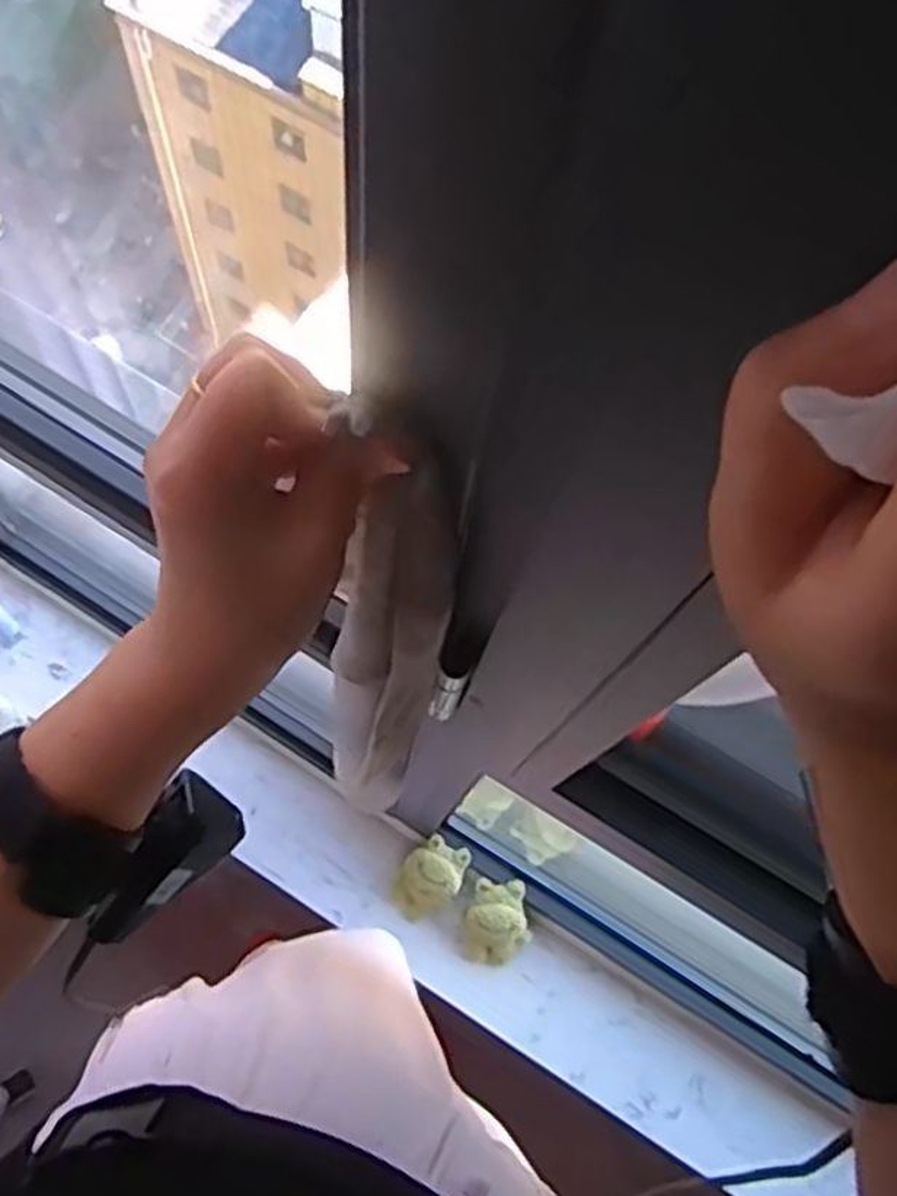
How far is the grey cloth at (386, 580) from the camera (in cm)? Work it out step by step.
Edge pixels: (405, 425), (381, 812)
Real size: about 15.8 cm
Size in the image = sqrt((405 - 381)^2 + (812 - 425)^2) = 388 px
Focal length: about 1010 px
Depth = focal length * real size / size in the image = 1010 * 15.8 / 388 = 41.1 cm
